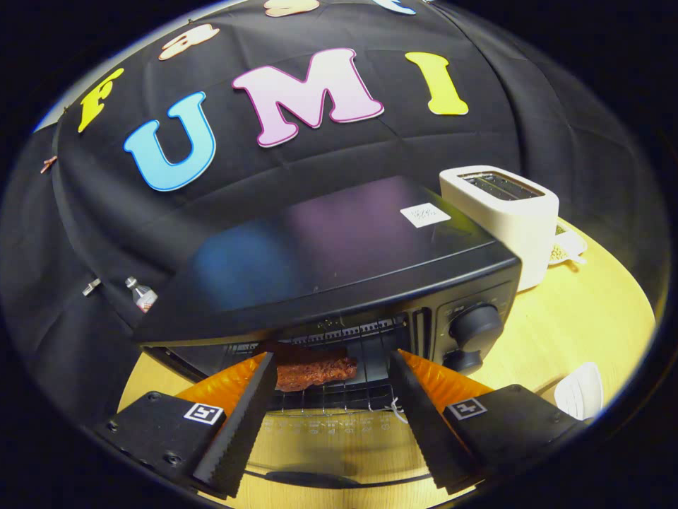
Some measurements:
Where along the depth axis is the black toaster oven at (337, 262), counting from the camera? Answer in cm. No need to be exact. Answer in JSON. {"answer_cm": 14}
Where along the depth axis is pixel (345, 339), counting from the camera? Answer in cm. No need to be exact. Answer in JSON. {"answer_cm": 27}
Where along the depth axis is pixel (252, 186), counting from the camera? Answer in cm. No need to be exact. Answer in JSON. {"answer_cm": 60}
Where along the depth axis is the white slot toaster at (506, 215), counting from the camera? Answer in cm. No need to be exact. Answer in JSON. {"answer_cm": 22}
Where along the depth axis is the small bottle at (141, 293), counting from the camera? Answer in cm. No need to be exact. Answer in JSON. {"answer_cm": 38}
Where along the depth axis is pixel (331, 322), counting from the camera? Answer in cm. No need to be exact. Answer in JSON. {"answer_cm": 11}
